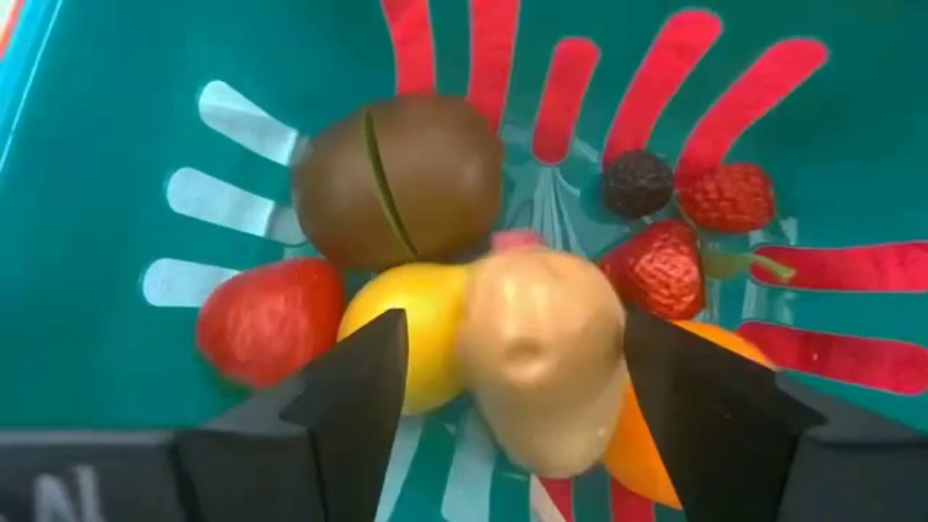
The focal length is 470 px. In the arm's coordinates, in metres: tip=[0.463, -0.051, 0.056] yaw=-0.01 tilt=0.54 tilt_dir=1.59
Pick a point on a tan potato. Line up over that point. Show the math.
Tan potato: pixel (544, 355)
Where the gripper would land: (508, 339)
Error right in the image ~ 0.007 m
Error up in the image ~ -0.003 m
Image right, in the arm's axes = (cos(yaw), sin(yaw)) = (cos(-0.01), sin(-0.01)) = (1.000, -0.010)
Image up, in the arm's axes = (-sin(yaw), cos(yaw)) = (0.010, 1.000)
Move = error right * image right + error up * image up = 0.007 * (1.000, -0.010) + (-0.003) * (0.010, 1.000) = (0.007, -0.003) m
Target = tip + move = (0.463, -0.051) + (0.007, -0.003) = (0.470, -0.054) m
Distance to move = sqrt(0.007**2 + (-0.003)**2) = 0.008 m
Lined up before moving (within 0.02 m)? 0.008 < 0.02, so yes
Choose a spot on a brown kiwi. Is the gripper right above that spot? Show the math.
Brown kiwi: pixel (398, 180)
Where the gripper would land: (508, 339)
Error right in the image ~ -0.029 m
Error up in the image ~ 0.043 m
Image right, in the arm's axes = (cos(yaw), sin(yaw)) = (cos(-0.01), sin(-0.01)) = (1.000, -0.010)
Image up, in the arm's axes = (-sin(yaw), cos(yaw)) = (0.010, 1.000)
Move = error right * image right + error up * image up = -0.029 * (1.000, -0.010) + 0.043 * (0.010, 1.000) = (-0.029, 0.043) m
Target = tip + move = (0.463, -0.051) + (-0.029, 0.043) = (0.434, -0.008) m
Distance to move = sqrt((-0.029)**2 + 0.043**2) = 0.052 m
Lined up (within 0.02 m)? 0.052 >= 0.02, so no
